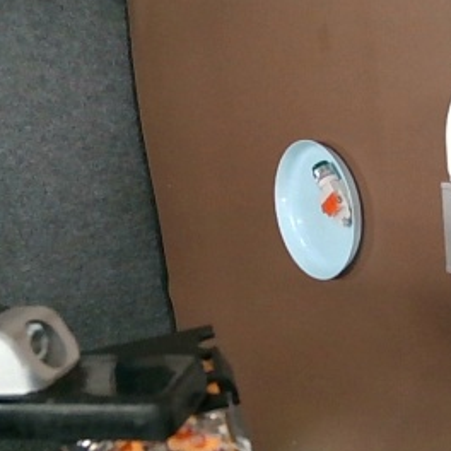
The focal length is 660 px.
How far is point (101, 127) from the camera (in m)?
1.391
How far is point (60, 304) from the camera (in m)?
1.397
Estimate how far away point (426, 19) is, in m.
0.660
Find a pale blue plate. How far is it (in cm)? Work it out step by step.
Position in the image: (323, 246)
Edges: (318, 144), (318, 279)
Apparent size = 279 - 144 = 135 px
Real size ~ 18.2 cm
Distance from the camera = focal length * real size / apparent size = 660 * 18.2 / 135 = 89.0 cm
